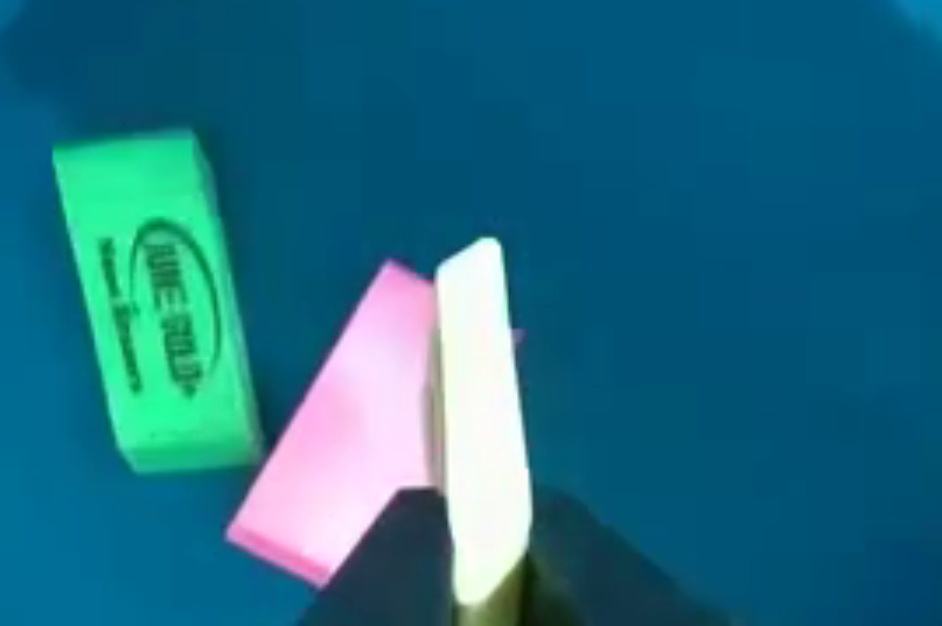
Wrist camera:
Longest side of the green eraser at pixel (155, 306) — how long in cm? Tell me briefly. It's about 4.8 centimetres long.
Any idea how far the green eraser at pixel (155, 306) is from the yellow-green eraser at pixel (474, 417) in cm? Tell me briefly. Roughly 6.5 centimetres.
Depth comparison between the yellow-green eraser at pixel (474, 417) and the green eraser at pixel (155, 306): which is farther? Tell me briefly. That would be the green eraser.
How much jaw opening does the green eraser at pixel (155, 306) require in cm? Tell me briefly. Somewhere near 2.0 centimetres.
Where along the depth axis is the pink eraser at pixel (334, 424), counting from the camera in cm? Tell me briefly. Roughly 16.2 centimetres.
